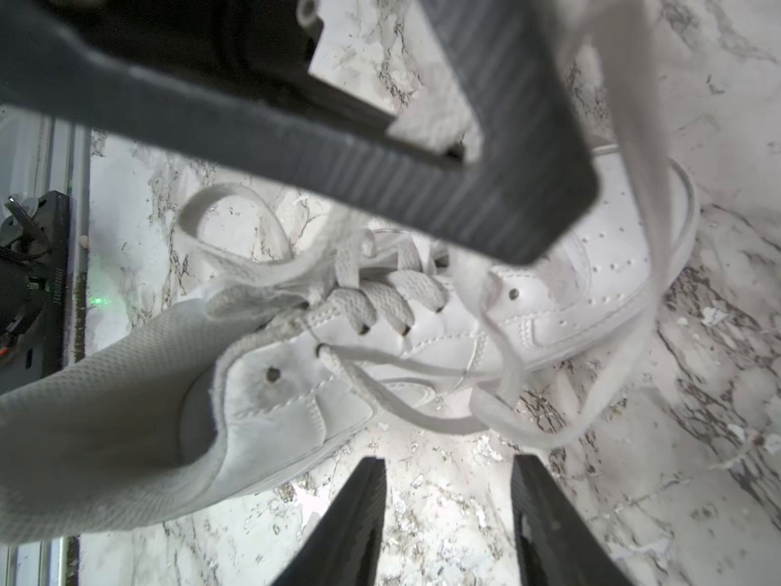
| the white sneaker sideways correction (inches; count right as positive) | -2.6 |
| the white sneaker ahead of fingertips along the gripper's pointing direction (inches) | 0.3 |
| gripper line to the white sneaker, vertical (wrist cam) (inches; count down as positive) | -0.7 |
